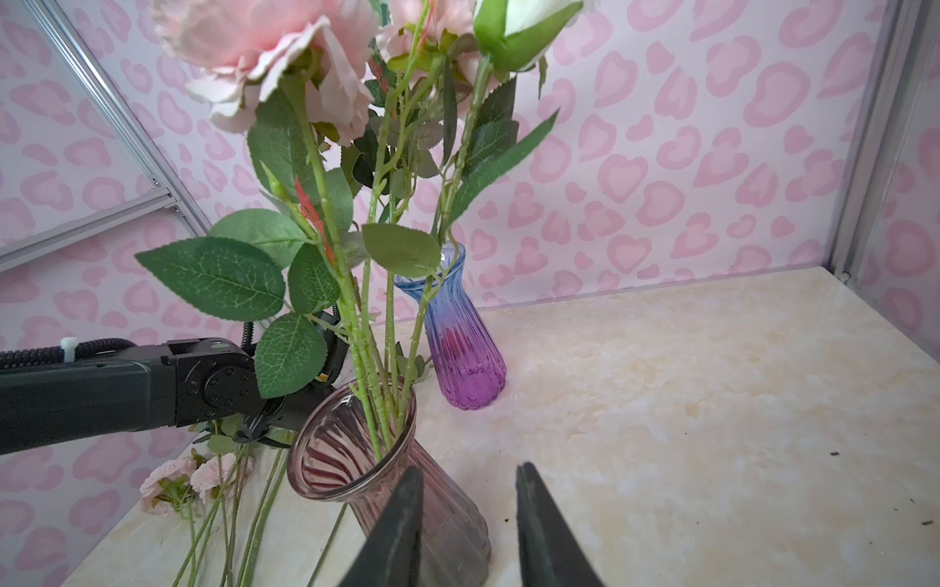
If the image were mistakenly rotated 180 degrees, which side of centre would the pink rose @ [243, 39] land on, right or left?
right
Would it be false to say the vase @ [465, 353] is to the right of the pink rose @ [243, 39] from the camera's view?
no
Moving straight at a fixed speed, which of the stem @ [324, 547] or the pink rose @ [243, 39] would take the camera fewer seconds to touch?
the pink rose
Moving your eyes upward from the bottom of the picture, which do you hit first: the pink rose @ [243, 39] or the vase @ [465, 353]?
the vase
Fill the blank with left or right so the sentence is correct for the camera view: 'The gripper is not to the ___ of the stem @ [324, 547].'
left
